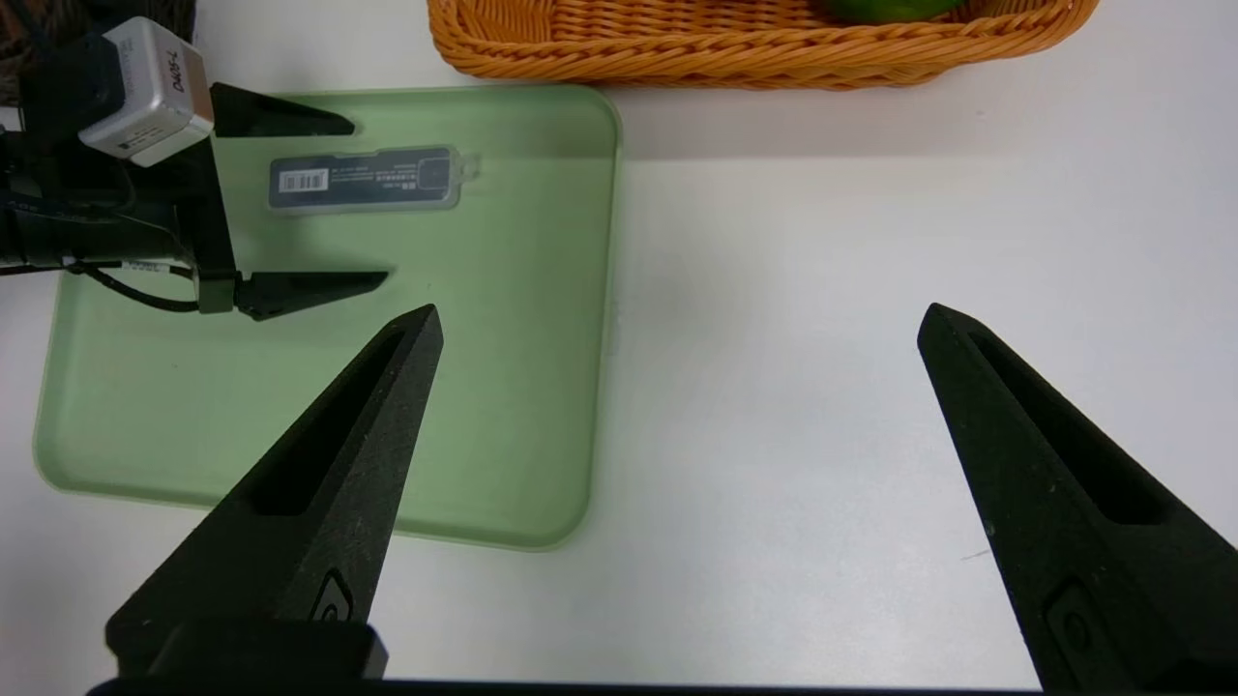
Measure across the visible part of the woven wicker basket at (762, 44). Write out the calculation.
Real size: about 27.3 cm
Opposite edges: (436, 44), (1053, 44)
Apparent size = 1053 - 436 = 617 px
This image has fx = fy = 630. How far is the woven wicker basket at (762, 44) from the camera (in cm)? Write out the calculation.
Distance = focal length * real size / apparent size = 630 * 27.3 / 617 = 27.9 cm
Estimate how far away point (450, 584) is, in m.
0.358
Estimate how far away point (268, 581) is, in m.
0.063
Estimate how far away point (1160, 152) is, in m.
0.320
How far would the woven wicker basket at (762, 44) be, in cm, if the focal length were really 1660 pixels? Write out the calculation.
Distance = focal length * real size / apparent size = 1660 * 27.3 / 617 = 73.4 cm
